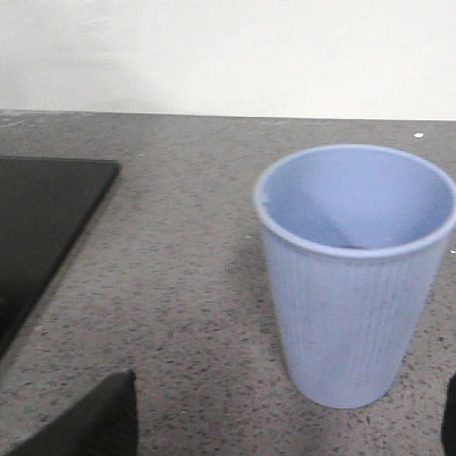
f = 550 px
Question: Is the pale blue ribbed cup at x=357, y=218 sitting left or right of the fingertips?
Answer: right

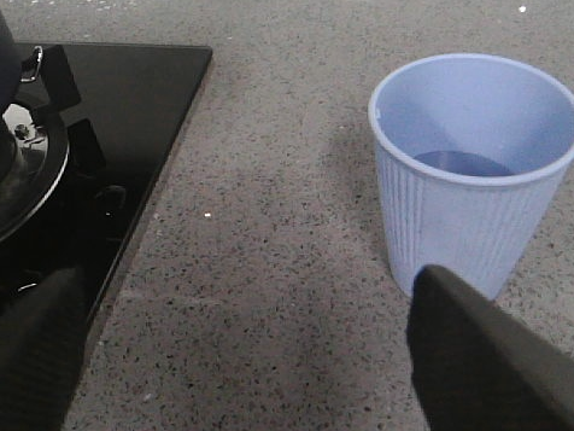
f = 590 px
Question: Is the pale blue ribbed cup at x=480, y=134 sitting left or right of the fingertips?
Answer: right

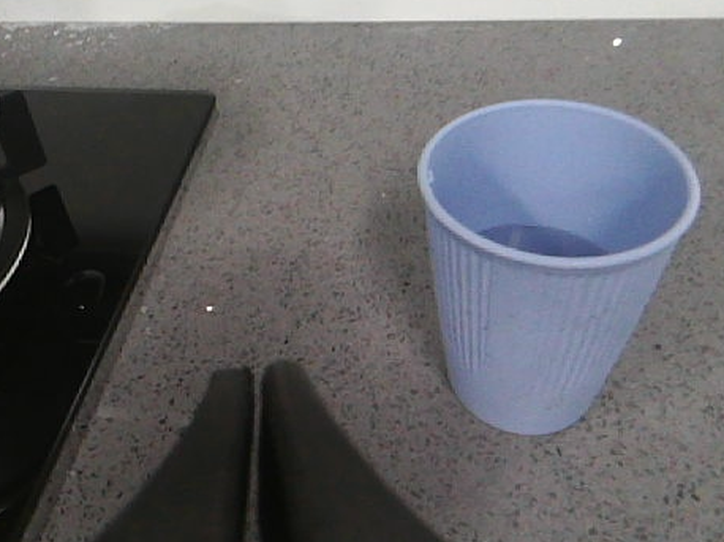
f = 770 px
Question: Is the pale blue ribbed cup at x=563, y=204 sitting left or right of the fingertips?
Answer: right

